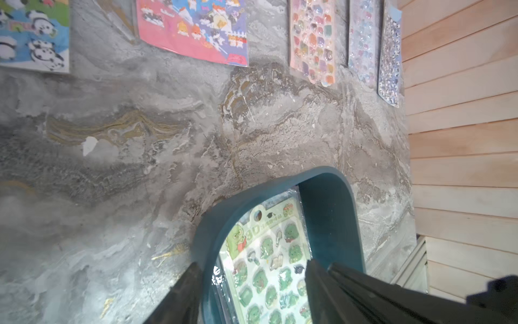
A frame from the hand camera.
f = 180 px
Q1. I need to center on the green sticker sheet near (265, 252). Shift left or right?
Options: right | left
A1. right

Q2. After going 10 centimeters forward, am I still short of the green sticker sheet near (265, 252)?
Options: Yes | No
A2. No

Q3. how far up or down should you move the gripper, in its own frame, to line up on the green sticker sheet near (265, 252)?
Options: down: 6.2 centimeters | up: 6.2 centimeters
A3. down: 6.2 centimeters

